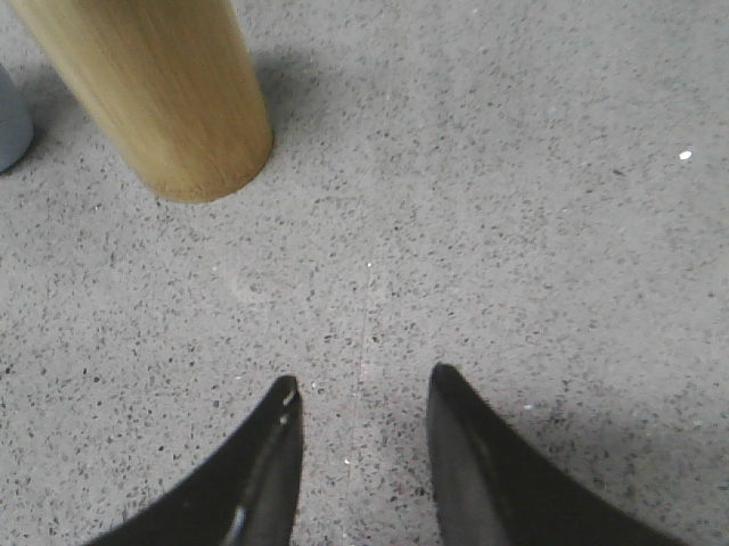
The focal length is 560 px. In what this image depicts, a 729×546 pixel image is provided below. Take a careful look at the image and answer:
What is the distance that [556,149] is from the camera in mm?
298

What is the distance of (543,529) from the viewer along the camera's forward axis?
0.061 m

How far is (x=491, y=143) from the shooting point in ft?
0.997

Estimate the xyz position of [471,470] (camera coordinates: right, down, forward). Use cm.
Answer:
(1.5, 2.9, 7.8)

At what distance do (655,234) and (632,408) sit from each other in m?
0.087

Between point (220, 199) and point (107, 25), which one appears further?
point (220, 199)

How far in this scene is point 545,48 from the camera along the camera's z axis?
1.101ft

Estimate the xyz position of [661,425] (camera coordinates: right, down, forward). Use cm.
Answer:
(12.0, 6.6, 22.6)

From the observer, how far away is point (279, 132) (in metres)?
0.320

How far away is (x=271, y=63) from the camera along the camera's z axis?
350 mm

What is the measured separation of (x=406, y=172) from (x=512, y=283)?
0.273ft

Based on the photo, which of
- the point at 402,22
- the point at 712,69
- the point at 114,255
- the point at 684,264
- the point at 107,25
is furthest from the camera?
the point at 402,22

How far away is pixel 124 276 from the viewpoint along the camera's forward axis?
28.2cm

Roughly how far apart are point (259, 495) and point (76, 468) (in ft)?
0.672

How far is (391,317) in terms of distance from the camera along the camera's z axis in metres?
0.259

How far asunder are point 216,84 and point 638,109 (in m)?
0.221

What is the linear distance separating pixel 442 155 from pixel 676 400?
0.159 metres

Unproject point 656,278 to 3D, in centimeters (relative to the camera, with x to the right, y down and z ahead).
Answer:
(13.4, 0.8, 25.7)

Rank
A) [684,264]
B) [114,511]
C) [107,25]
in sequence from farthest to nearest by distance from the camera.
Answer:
1. [684,264]
2. [114,511]
3. [107,25]

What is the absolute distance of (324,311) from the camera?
0.864 ft

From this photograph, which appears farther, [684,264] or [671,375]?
[684,264]

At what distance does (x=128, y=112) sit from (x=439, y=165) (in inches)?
6.03

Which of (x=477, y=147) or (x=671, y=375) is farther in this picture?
(x=477, y=147)
